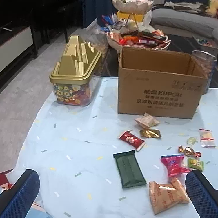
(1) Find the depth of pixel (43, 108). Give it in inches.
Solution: 21 in
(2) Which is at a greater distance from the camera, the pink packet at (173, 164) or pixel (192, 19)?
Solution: pixel (192, 19)
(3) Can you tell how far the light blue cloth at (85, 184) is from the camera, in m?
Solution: 0.36 m
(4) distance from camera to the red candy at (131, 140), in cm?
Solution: 43 cm
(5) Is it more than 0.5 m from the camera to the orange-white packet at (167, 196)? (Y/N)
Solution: N
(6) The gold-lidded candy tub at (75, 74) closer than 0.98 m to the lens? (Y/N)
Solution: Y
